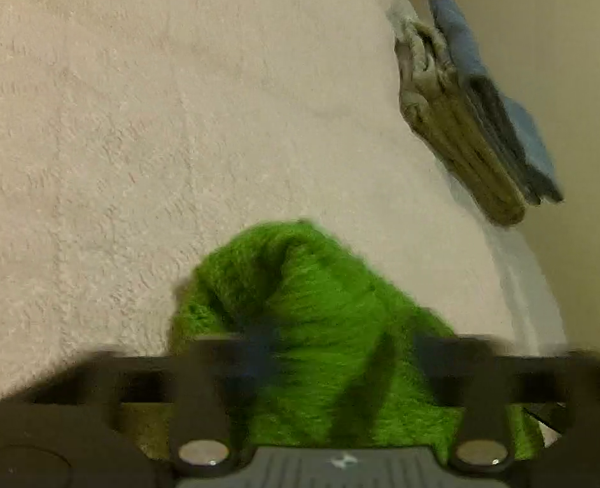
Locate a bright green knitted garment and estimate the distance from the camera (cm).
(327, 306), 15.5 centimeters
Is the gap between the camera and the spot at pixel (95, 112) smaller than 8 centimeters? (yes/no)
no
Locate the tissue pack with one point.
not found
